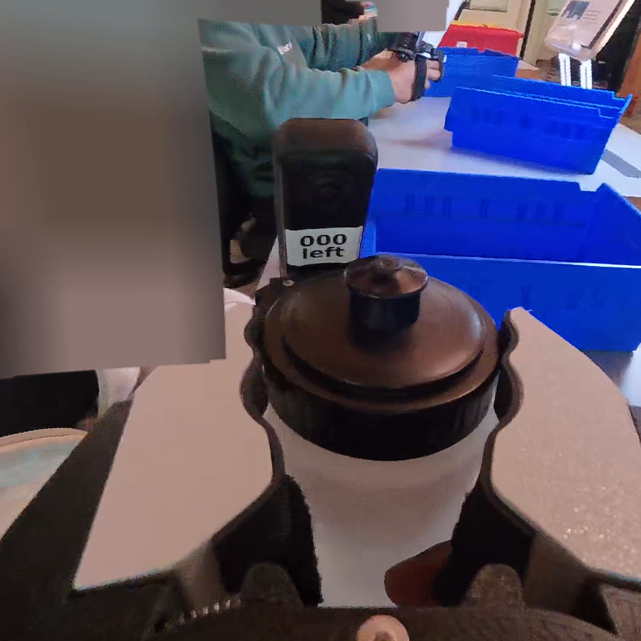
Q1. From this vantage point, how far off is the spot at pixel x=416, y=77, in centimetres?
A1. about 90.6 cm

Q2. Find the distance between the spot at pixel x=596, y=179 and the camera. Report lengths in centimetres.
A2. about 71.2 cm

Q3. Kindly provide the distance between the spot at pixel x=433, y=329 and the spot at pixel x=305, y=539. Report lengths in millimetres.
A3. about 211 mm

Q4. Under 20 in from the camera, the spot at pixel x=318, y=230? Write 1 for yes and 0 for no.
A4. 1

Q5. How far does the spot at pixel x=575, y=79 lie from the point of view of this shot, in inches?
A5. about 44.9 in

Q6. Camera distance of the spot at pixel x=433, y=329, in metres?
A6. about 0.113 m

